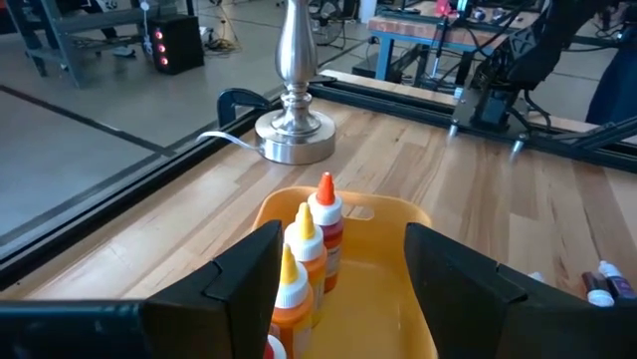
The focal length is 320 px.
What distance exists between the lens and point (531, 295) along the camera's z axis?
0.200ft

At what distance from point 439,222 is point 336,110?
34.0 centimetres

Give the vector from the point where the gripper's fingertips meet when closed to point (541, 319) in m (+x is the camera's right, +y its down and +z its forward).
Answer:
(0.026, 0.003, -0.058)

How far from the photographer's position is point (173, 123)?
2551 mm

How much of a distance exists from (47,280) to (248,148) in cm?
27.4

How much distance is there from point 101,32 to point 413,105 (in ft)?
13.815

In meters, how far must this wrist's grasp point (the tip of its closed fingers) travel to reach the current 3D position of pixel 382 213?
0.193

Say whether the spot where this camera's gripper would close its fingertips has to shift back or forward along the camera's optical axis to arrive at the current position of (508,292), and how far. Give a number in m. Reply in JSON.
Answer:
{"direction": "back", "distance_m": 0.047}

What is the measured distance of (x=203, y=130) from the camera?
8.079ft

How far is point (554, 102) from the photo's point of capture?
3.001 metres

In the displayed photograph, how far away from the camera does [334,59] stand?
398.1 cm

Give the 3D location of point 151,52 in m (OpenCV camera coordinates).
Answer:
(-1.839, -1.412, 3.486)

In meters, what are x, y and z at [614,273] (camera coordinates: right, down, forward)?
(0.290, 0.090, 0.315)

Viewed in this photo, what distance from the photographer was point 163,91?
306.7 centimetres

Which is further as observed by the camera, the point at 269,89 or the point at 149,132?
the point at 269,89

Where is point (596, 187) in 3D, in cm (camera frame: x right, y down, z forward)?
(40.0, 0.9, 46.1)

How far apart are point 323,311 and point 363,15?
19.500ft

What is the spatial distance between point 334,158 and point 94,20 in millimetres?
3560

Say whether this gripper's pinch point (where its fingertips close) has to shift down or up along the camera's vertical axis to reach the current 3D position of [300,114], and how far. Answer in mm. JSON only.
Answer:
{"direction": "up", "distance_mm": 120}

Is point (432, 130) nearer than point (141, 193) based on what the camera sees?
No

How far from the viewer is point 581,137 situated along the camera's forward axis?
1.713ft

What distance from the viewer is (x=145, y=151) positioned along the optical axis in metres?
2.181

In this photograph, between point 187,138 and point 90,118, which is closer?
point 187,138

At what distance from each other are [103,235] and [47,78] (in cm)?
397.0

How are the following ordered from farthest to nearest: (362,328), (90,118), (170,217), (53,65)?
(53,65) > (90,118) > (170,217) > (362,328)

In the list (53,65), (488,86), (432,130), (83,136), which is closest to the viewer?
(488,86)

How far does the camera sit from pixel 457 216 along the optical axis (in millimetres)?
397
